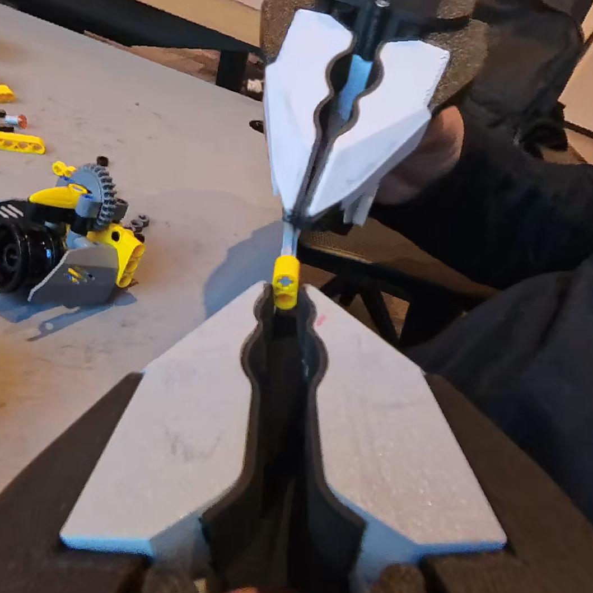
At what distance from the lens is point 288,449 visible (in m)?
0.179

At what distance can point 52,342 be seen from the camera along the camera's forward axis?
7.28 inches

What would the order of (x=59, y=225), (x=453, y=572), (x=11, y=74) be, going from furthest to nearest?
(x=11, y=74) → (x=59, y=225) → (x=453, y=572)

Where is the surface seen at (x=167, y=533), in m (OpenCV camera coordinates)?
(-0.019, 0.034, 0.062)

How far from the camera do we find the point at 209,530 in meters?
0.065

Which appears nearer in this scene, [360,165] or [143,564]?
[143,564]

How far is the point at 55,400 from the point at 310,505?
13.0 centimetres

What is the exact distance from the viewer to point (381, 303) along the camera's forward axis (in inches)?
48.23

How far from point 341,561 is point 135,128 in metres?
0.373

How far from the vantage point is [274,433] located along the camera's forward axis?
0.183 metres

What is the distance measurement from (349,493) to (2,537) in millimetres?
51

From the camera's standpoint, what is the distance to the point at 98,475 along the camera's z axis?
0.231ft

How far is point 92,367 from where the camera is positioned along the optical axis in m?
0.182

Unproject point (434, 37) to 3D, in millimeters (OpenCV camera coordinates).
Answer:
(55, -103, 191)

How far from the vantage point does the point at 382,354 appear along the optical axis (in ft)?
0.329

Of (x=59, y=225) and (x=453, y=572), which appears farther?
(x=59, y=225)

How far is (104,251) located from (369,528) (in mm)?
174
